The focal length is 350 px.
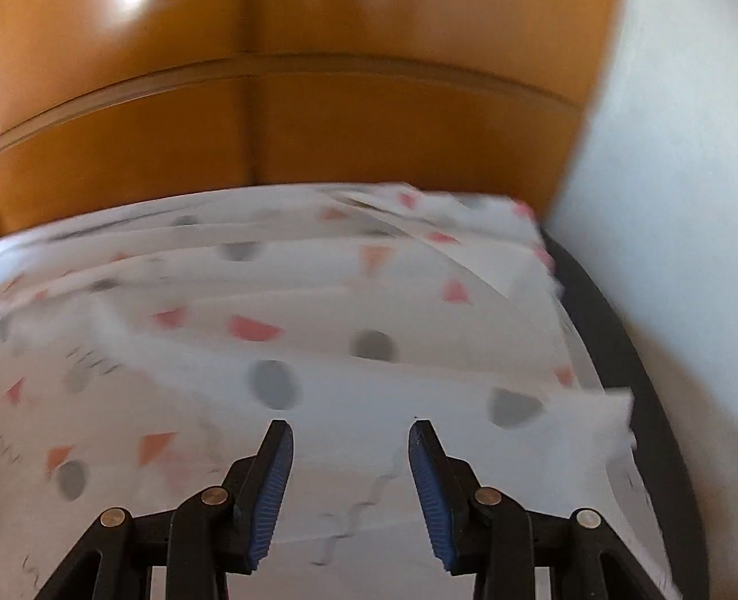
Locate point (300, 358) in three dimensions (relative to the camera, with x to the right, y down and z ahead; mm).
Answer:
(-38, 32, 190)

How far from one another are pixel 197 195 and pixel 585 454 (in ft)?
1.309

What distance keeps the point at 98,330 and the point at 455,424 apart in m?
0.276

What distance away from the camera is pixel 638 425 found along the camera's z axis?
0.227m

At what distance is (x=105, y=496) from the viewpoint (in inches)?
5.74

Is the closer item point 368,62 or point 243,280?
point 243,280

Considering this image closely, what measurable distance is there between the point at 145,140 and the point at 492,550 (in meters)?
0.396

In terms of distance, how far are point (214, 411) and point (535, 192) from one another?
436mm

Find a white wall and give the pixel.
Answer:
(700, 223)

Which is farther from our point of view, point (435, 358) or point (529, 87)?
point (529, 87)

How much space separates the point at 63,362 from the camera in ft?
0.672

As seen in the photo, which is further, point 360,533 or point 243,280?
point 243,280

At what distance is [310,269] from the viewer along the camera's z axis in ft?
0.867

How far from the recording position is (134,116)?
0.253 m

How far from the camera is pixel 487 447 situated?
0.173m

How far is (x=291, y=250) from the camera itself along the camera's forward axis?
260 millimetres

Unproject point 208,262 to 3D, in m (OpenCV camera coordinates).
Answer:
(-0.122, -0.031, 0.248)

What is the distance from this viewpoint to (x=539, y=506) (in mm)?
162
